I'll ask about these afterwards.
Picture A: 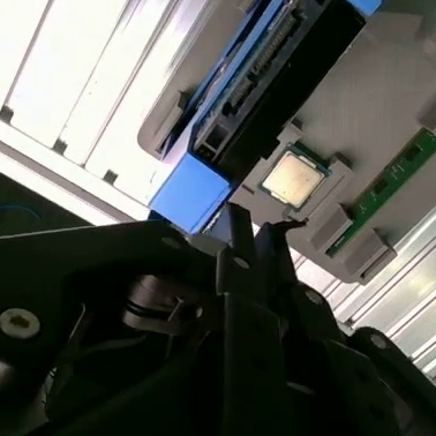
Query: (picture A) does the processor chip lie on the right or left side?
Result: right
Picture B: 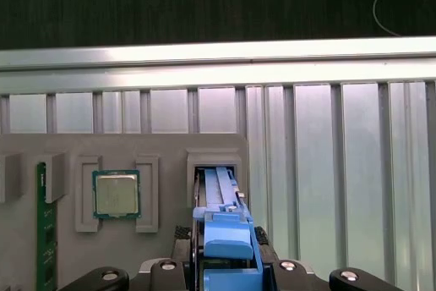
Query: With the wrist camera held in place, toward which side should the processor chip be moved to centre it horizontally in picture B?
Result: right
